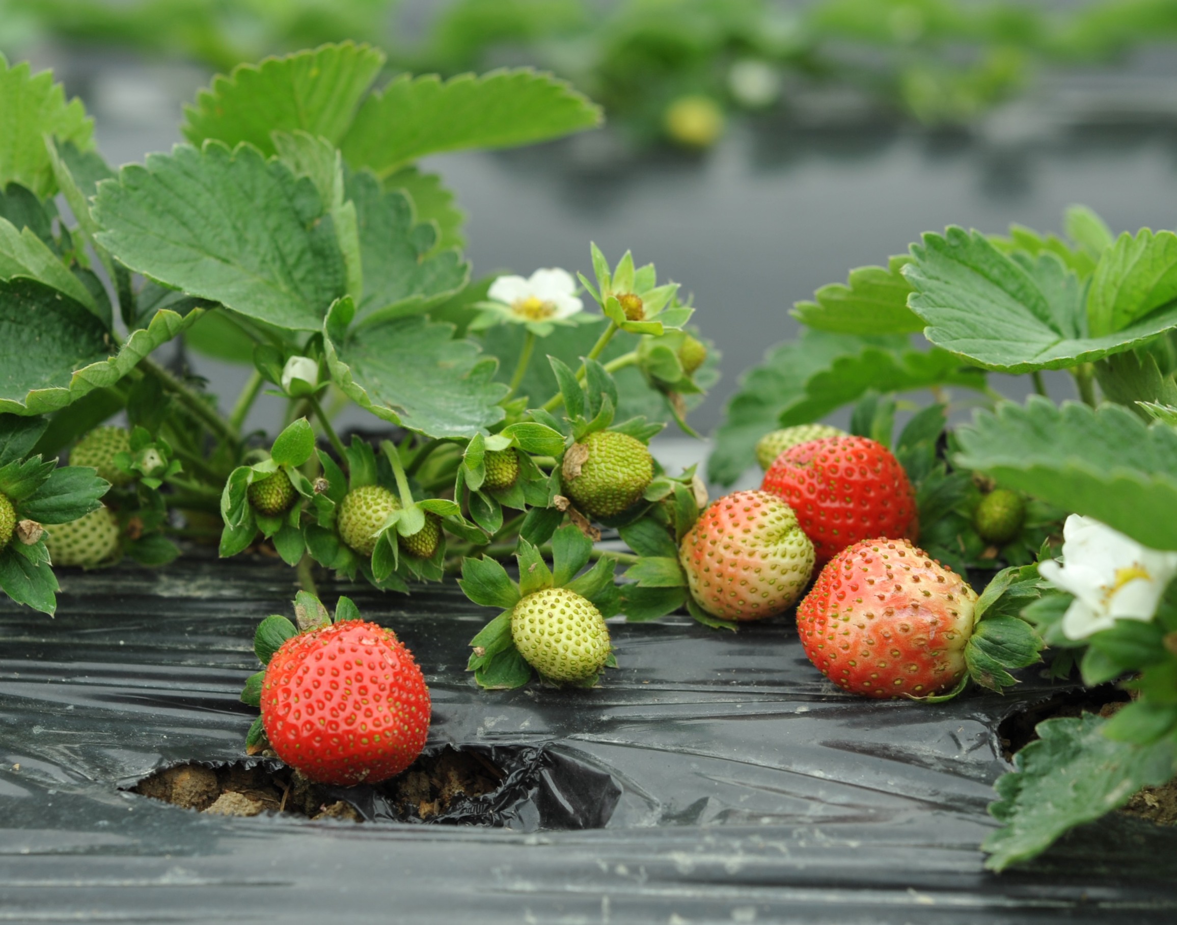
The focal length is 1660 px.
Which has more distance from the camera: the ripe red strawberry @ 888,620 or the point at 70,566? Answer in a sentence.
Between the point at 70,566 and the ripe red strawberry @ 888,620, the object deeper in the scene is the point at 70,566.

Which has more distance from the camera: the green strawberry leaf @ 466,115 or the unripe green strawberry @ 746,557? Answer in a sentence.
Between the unripe green strawberry @ 746,557 and the green strawberry leaf @ 466,115, the object deeper in the scene is the green strawberry leaf.

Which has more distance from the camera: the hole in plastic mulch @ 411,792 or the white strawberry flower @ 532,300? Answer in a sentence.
Between the white strawberry flower @ 532,300 and the hole in plastic mulch @ 411,792, the object deeper in the scene is the white strawberry flower.

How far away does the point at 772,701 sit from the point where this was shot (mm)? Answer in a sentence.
The estimated depth of the point at 772,701 from the camera is 366 mm.

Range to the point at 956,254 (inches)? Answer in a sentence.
The point at 956,254 sits 15.3 in from the camera.

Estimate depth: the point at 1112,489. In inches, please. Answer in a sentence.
The point at 1112,489 is at a depth of 10.9 in.

